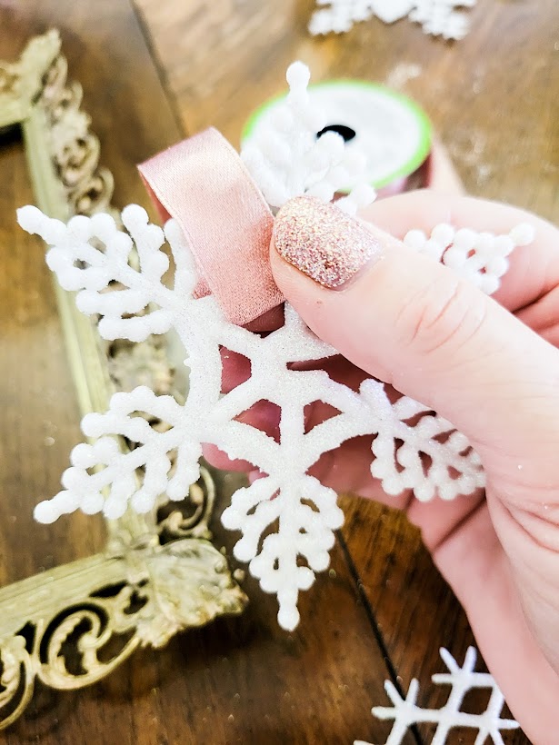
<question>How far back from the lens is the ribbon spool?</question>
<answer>Roughly 13.1 inches.</answer>
